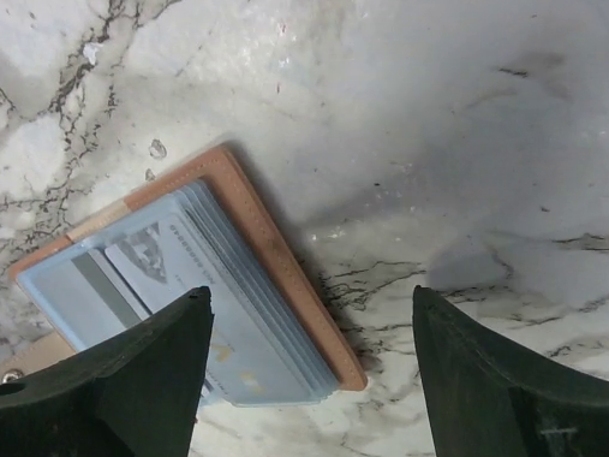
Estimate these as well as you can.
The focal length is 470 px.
| the spot at (503, 395) camera distance | 6.8 cm |
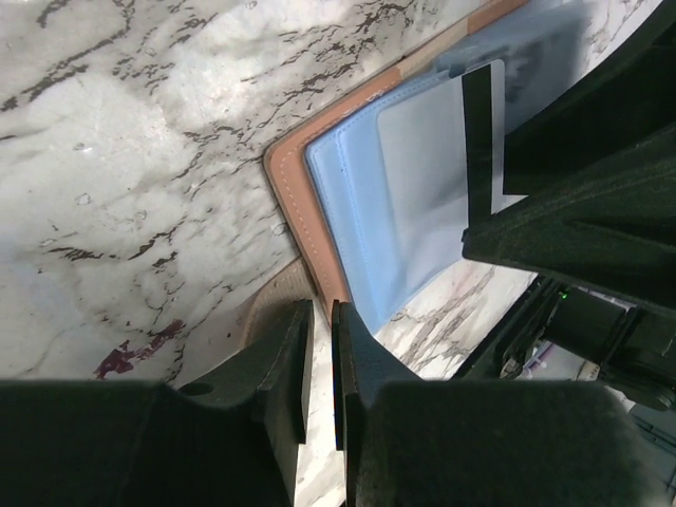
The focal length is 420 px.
| the spot at (173, 165) camera distance | 10.1 cm |
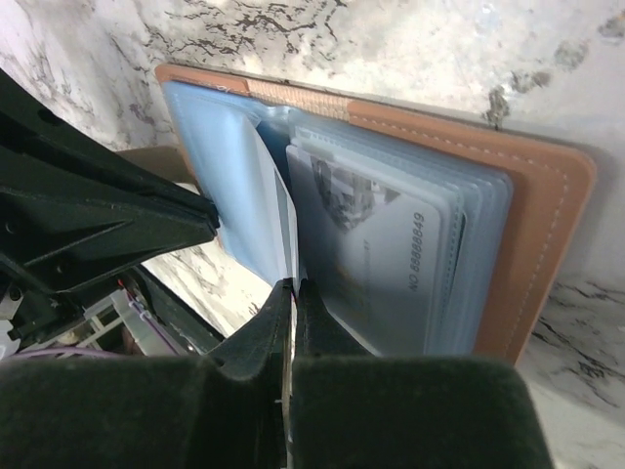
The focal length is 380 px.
| the spot at (245, 112) camera distance | 13.2 cm |
